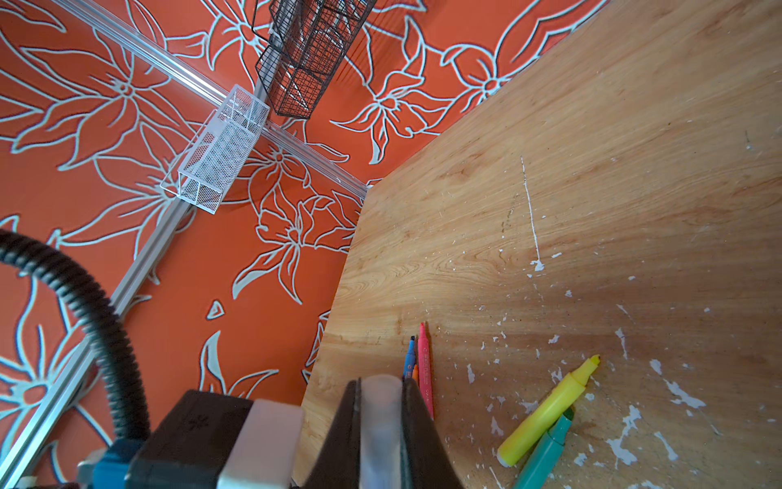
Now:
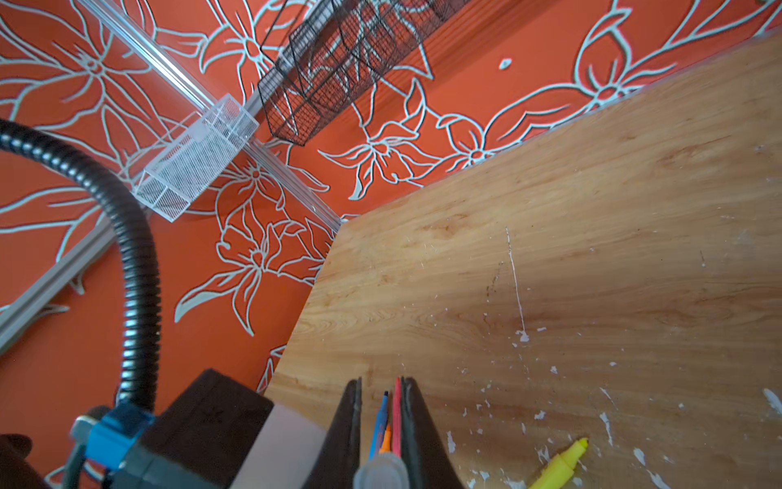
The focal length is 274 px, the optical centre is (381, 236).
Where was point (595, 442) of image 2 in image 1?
[609, 358]
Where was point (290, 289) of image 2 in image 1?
[328, 259]
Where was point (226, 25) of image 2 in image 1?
[219, 15]
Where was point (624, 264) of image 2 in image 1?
[650, 168]
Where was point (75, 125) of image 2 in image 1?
[123, 145]
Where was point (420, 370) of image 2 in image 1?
[441, 313]
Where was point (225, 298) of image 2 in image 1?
[271, 274]
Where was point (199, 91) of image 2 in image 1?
[214, 88]
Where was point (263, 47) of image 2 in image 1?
[254, 27]
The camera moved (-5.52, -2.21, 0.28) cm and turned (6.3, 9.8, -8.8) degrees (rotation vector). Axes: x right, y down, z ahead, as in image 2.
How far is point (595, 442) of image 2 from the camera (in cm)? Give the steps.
In image 1: (609, 358)
Lens distortion: small, but non-square pixels can throw off triangulation
Estimated depth ≈ 23.5 cm
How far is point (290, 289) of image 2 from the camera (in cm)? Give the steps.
In image 1: (328, 259)
Lens distortion: small
Without the rotation = (328, 259) rotated by (-6.3, -9.8, 8.8) degrees = (271, 279)
Disparity in x = 271 - 290 = -19 px
Pixels from centre = 271 - 381 = -110 px
Depth = (focal length * move right - pixels from centre * move ahead) / disparity = (274 * (-5.52) - (-110) * 0.28) / (-19) = (-1512.48 - (-30.8)) / (-19) = -1481.68 / (-19) = 78.0 cm
